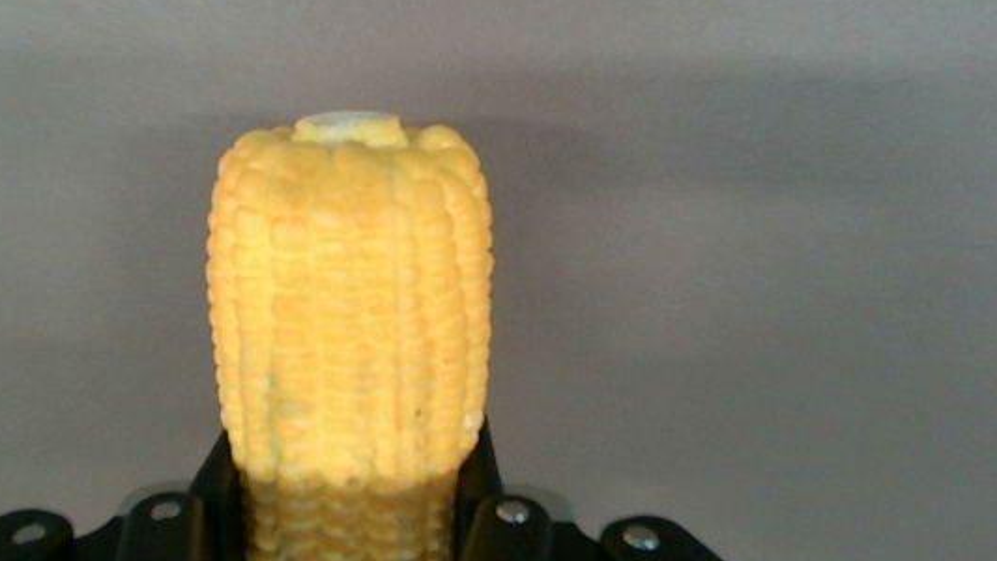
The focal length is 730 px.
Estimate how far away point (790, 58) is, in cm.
17.3
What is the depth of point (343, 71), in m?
0.17
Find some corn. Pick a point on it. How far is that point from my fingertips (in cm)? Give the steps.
Where the fingertips would meet: pixel (363, 453), depth ≈ 16.4 cm
Corn: pixel (350, 262), depth ≈ 11.1 cm
Forward = object depth − fingertip depth = 11.1 − 16.4 = -5.3 cm
Right of the fingertips ≈ 0.2 cm
Down from the fingertips ≈ -4.9 cm
Straight-line distance = √(forward² + right² + down²) = √((-5.3)² + 0.2² + (-4.9)²) = 7.2 cm
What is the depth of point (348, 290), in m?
0.11
